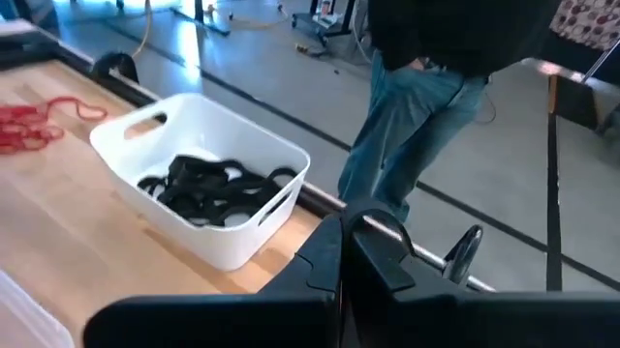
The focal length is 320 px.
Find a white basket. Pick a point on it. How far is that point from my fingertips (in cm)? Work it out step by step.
Where the fingertips would meet: pixel (346, 229), depth ≈ 10.9 cm
White basket: pixel (205, 131), depth ≈ 41.9 cm
Ahead = object depth − fingertip depth = 41.9 − 10.9 = 31.0 cm
Right of the fingertips ≈ -15.8 cm
Down from the fingertips ≈ -7.8 cm
Distance = √(ahead² + right² + down²) = √(31.0² + (-15.8)² + (-7.8)²) = 35.7 cm
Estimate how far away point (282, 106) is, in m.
2.273
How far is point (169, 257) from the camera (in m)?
0.314
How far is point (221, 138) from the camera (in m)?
0.412
